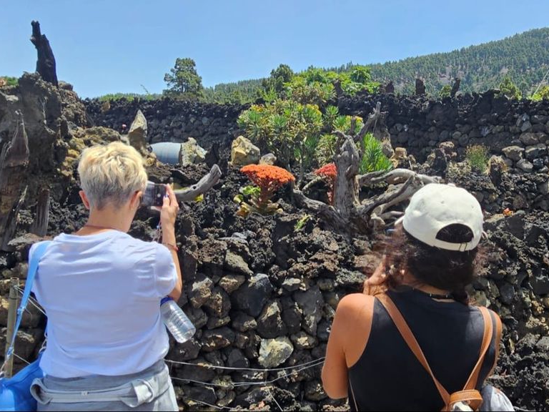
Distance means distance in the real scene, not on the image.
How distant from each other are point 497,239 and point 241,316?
341 cm

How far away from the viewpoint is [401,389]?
1504 mm

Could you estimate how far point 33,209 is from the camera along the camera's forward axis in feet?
17.5

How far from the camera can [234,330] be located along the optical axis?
454cm

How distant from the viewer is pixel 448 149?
13.3 m

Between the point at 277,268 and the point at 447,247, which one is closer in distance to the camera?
the point at 447,247

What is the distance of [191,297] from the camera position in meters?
4.34

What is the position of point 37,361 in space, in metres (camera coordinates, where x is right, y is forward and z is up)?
(-0.86, 1.70, -0.57)

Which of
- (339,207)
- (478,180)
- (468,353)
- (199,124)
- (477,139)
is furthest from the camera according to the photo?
(199,124)

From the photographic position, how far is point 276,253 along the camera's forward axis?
5.02m

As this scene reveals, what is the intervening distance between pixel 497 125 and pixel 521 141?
3.17 ft

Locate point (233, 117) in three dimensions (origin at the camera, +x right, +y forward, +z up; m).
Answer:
(-1.56, 17.88, 3.34)

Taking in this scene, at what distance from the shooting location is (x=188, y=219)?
4748 millimetres

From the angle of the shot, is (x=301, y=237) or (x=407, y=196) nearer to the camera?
(x=301, y=237)

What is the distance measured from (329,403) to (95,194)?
3683 mm

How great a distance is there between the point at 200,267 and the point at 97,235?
2.99 metres

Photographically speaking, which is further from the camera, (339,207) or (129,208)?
(339,207)

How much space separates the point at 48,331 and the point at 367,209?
467 centimetres

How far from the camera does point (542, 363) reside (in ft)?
13.8

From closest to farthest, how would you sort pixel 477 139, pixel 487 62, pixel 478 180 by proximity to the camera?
pixel 478 180 → pixel 477 139 → pixel 487 62

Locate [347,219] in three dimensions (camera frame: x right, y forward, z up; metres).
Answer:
(0.90, 5.90, -0.16)

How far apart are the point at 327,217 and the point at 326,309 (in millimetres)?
1498

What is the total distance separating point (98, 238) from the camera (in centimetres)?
158
